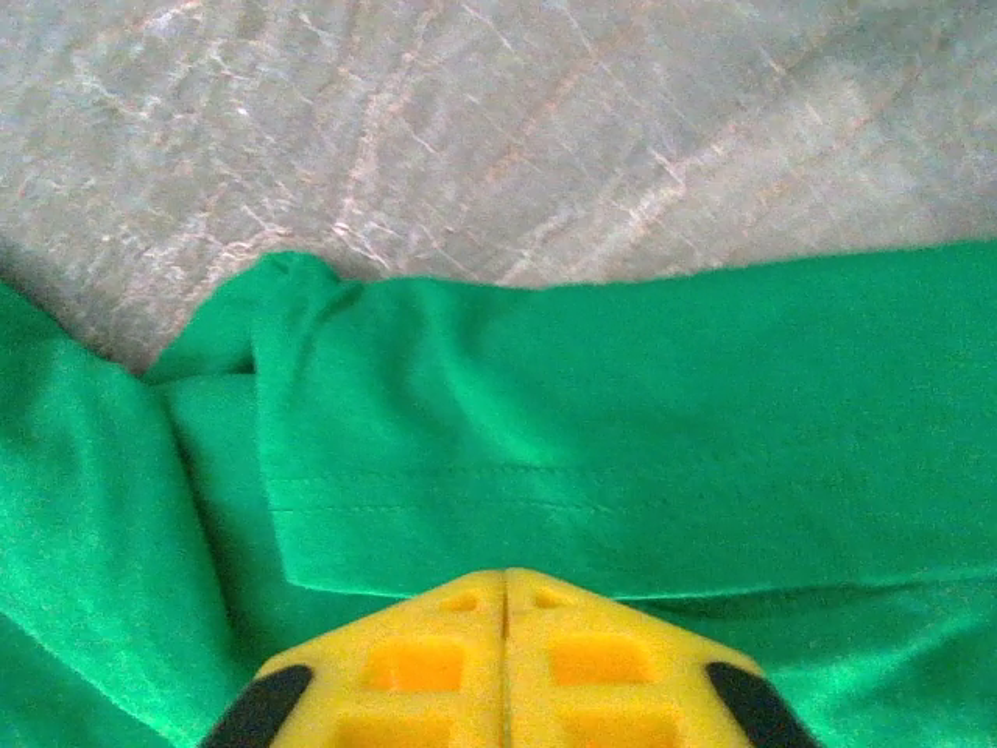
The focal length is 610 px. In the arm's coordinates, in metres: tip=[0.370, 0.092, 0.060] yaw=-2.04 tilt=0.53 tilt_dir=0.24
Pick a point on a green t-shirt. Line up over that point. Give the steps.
Green t-shirt: at (623, 405)
Spot straight below the gripper: (533, 567)
Error right in the image ≈ 0.013 m
Error up in the image ≈ 0.028 m
Image right, in the arm's axes = (cos(yaw), sin(yaw)) = (cos(-2.04), sin(-2.04)) = (-0.452, -0.892)
Image up, in the arm's axes = (-sin(yaw), cos(yaw)) = (0.892, -0.452)
Move = error right × image right + error up × image up = 0.013 × (-0.452, -0.892) + 0.028 × (0.892, -0.452) = (0.019, -0.024) m
New position = tip + move = (0.370, 0.092) + (0.019, -0.024) = (0.389, 0.068) m
Distance to move = √(0.019² + (-0.024)²) = 0.031 m
Lined up before the move (within 0.02 m)? 0.031 ≥ 0.02, so no
